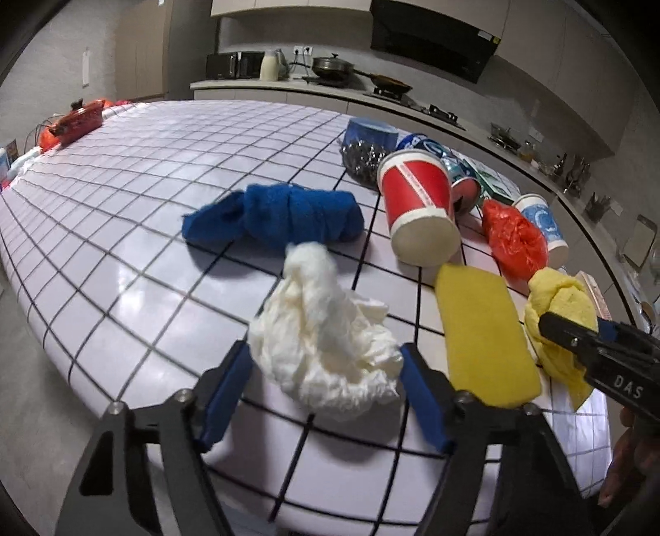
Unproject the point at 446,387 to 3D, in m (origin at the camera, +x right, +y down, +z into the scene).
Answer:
(0.044, 0.037, 0.077)

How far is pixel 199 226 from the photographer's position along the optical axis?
0.460 feet

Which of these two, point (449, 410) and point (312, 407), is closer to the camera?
point (449, 410)

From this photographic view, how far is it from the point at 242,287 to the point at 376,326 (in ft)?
0.266

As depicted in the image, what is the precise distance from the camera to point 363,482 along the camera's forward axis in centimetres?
8.5

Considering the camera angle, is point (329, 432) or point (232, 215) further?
point (232, 215)

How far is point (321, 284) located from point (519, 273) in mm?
199

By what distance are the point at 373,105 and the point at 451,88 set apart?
78.5 centimetres

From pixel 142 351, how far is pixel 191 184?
174mm

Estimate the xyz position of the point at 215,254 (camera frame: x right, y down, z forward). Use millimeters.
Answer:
(-71, -19, 158)

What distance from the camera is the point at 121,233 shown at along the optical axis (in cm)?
15.7

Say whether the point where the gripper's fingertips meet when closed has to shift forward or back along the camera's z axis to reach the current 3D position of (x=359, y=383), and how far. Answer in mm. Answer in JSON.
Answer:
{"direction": "back", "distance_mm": 38}

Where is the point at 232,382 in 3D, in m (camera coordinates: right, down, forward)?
(-0.034, 0.038, 0.086)

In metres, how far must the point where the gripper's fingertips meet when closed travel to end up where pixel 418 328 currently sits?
0.061

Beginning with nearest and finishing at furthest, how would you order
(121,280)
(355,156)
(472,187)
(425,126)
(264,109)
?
(121,280), (472,187), (355,156), (264,109), (425,126)

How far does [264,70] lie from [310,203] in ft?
6.044

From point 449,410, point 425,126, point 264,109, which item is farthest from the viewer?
point 425,126

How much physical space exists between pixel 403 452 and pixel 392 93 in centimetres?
194.0

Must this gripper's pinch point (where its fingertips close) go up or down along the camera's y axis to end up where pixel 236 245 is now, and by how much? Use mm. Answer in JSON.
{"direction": "up", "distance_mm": 60}

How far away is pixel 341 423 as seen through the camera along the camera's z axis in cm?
10.3

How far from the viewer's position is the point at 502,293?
5.65 inches

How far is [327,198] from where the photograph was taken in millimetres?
155

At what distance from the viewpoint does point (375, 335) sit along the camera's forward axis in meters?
0.105

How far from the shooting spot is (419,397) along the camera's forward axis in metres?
0.084

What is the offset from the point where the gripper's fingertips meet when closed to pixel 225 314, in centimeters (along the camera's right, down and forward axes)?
(-5.3, -1.7, 0.0)

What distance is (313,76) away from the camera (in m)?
1.463

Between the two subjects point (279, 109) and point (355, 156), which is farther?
point (279, 109)
